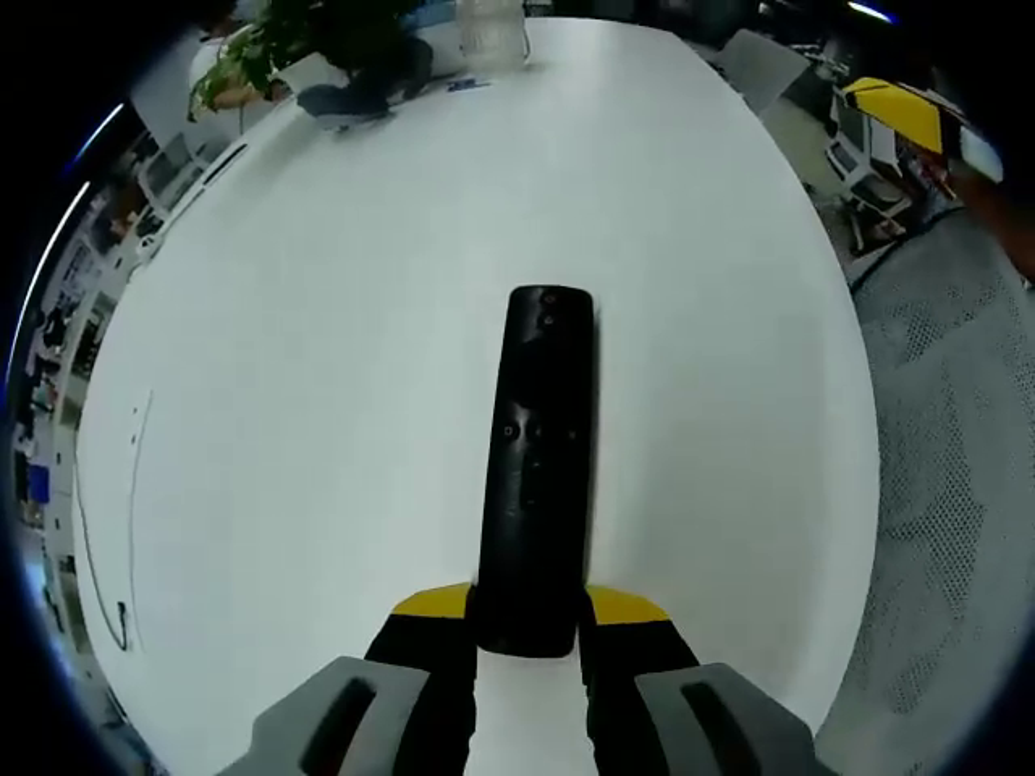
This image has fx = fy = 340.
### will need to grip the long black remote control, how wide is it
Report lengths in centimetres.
3.8 centimetres

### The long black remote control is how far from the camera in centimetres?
11.7 centimetres

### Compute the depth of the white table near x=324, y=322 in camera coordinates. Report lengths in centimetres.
16.6 centimetres

